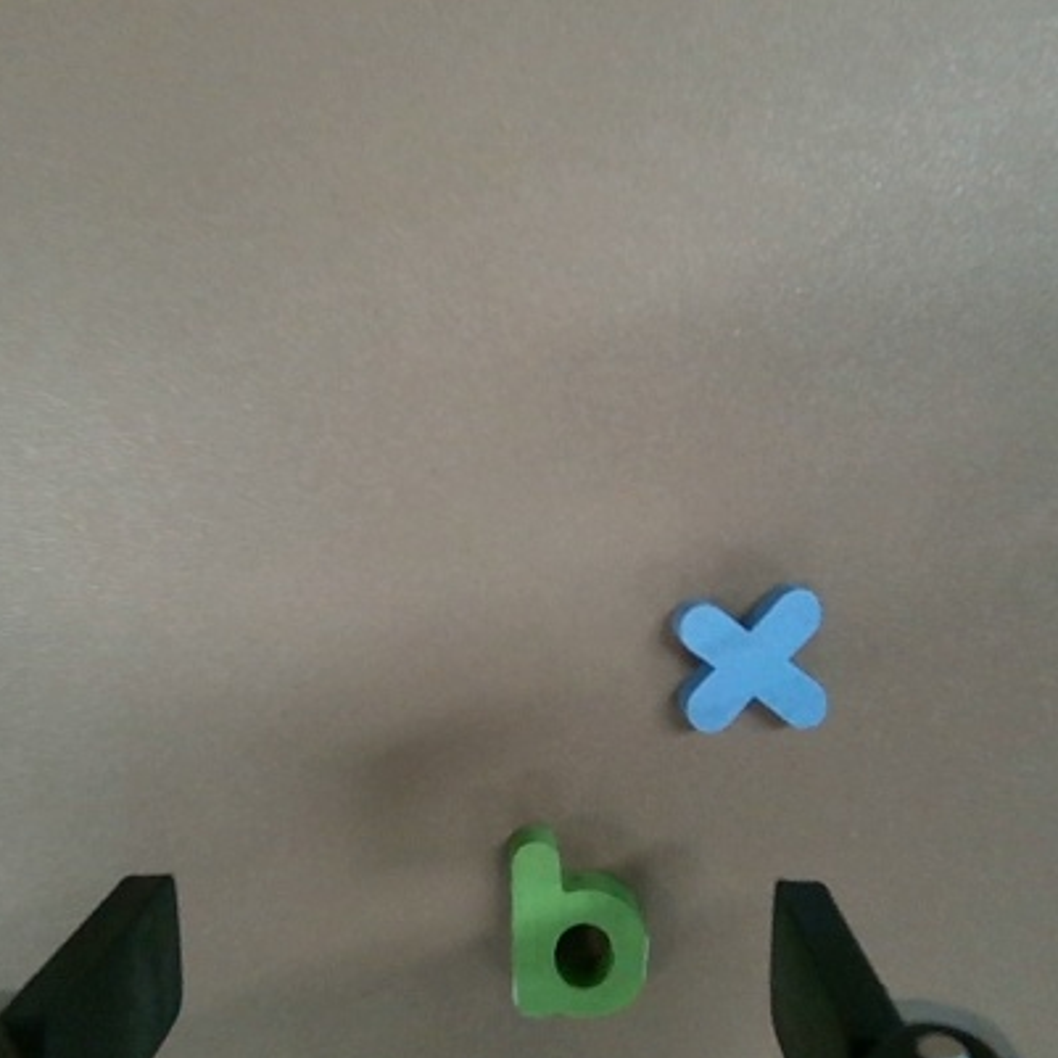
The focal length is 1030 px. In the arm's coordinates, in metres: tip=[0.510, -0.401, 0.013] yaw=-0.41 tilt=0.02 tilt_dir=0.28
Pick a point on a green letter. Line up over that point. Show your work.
Green letter: at (576, 922)
Spot straight below the gripper: (479, 891)
Offset right in the picture ≈ 0.018 m
Offset up in the picture ≈ -0.003 m
Picture right, in the arm's axes = (cos(yaw), sin(yaw)) = (cos(-0.41), sin(-0.41)) = (0.917, -0.399)
Picture up, in the arm's axes = (-sin(yaw), cos(yaw)) = (0.399, 0.917)
Move = offset right × picture right + offset up × picture up = 0.018 × (0.917, -0.399) + (-0.003) × (0.399, 0.917) = (0.015, -0.010) m
New position = tip + move = (0.510, -0.401) + (0.015, -0.010) = (0.525, -0.411) m
Distance to move = √(0.015² + (-0.010)²) = 0.018 m
Lined up to begin with (within 0.02 m)? 0.018 < 0.02, so yes
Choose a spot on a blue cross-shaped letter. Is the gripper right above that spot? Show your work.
Blue cross-shaped letter: at (755, 663)
Spot straight below the gripper: (479, 891)
Offset right in the picture ≈ 0.048 m
Offset up in the picture ≈ 0.042 m
Picture right, in the arm's axes = (cos(yaw), sin(yaw)) = (cos(-0.41), sin(-0.41)) = (0.917, -0.399)
Picture up, in the arm's axes = (-sin(yaw), cos(yaw)) = (0.399, 0.917)
Move = offset right × picture right + offset up × picture up = 0.048 × (0.917, -0.399) + 0.042 × (0.399, 0.917) = (0.061, 0.019) m
New position = tip + move = (0.510, -0.401) + (0.061, 0.019) = (0.571, -0.382) m
Distance to move = √(0.061² + 0.019²) = 0.064 m
Lined up (within 0.02 m)? 0.064 ≥ 0.02, so no
